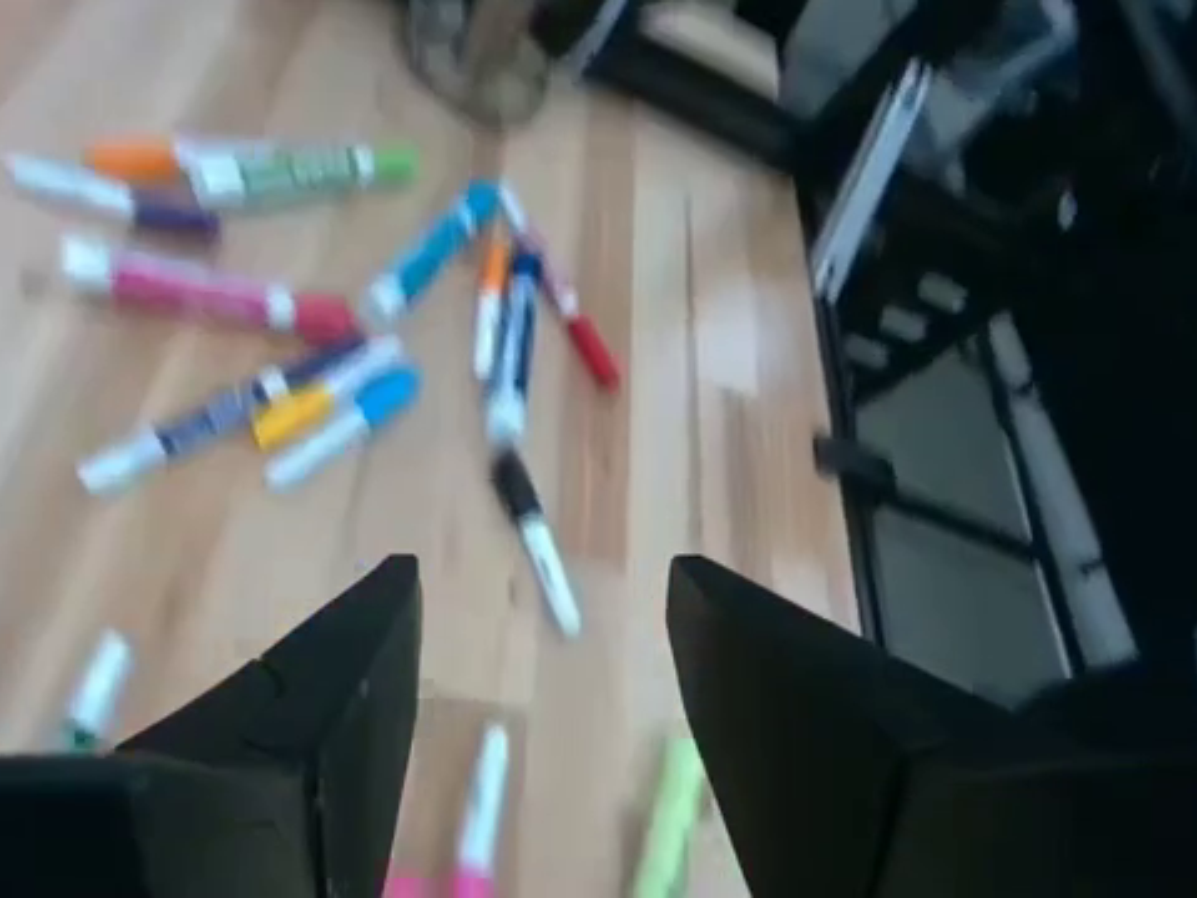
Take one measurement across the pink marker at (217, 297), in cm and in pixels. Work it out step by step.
True size: about 12.4 cm
Opposite edges: (64, 263), (356, 329)
Size in the image = sqrt((356 - 64)^2 + (329 - 263)^2) = 299 px
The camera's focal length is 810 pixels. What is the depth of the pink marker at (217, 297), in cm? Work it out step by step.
Distance from the camera = focal length * true size / size in the image = 810 * 12.4 / 299 = 33.6 cm
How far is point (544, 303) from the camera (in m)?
0.439
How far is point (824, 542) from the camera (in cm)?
43.8
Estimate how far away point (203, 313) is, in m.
0.352
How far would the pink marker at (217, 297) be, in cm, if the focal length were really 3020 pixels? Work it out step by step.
Distance from the camera = focal length * true size / size in the image = 3020 * 12.4 / 299 = 125.2 cm
